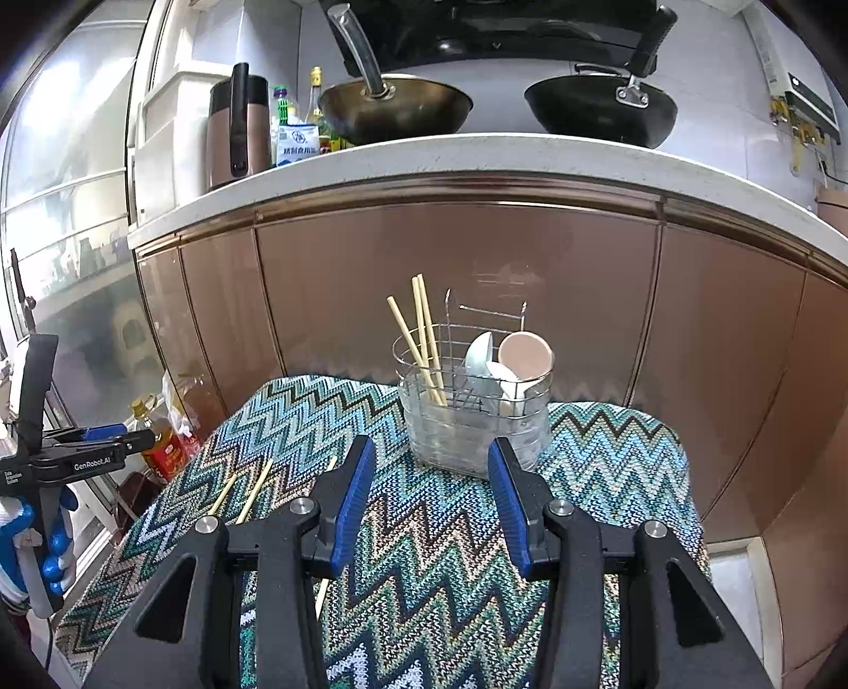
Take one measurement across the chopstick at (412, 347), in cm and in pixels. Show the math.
Real span ~ 11.6 cm
Edges: (389, 296), (439, 405)
Span in the image = sqrt((439 - 389)**2 + (405 - 296)**2) = 120 px
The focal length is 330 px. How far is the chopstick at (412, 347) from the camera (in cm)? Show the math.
Depth = focal length * real span / span in the image = 330 * 11.6 / 120 = 31.9 cm
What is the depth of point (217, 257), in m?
0.488
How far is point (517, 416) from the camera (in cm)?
26.9
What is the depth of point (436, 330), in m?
0.438
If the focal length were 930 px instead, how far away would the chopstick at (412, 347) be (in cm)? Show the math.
Depth = focal length * real span / span in the image = 930 * 11.6 / 120 = 89.9 cm
